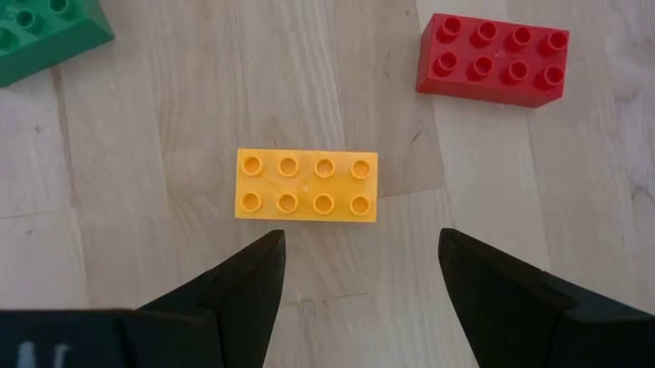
### So how far away from us is the red block at (489,60) in this picture (inches)? Tell me briefly.
That's 5.7 inches.

### Can you estimate how wide the yellow block at (312,185) actually is (inches)? Tell me briefly.
Best guess: 1.2 inches.

### The yellow block at (312,185) — real length (inches)? Tell me briefly.
About 2.4 inches.

### How long would a straight line from the red block at (489,60) to the green block at (51,29) be (inches)? Tell me briefly.
About 7.8 inches.

### distance from camera to the yellow block at (312,185) (inches)? Tell me briefly.
Looks like 5.7 inches.

### What depth would a depth sensor at the camera report for the green block at (51,29) (inches)? Tell me briefly.
Approximately 5.9 inches.

